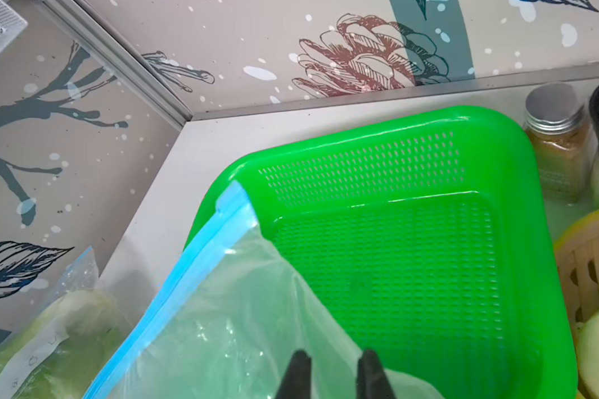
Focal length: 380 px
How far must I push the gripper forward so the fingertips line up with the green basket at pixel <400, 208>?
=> 31.3 centimetres
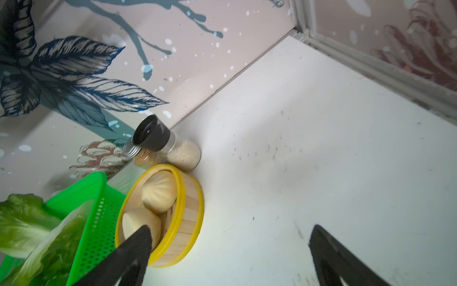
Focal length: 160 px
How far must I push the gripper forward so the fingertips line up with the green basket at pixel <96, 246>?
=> 12.1 centimetres
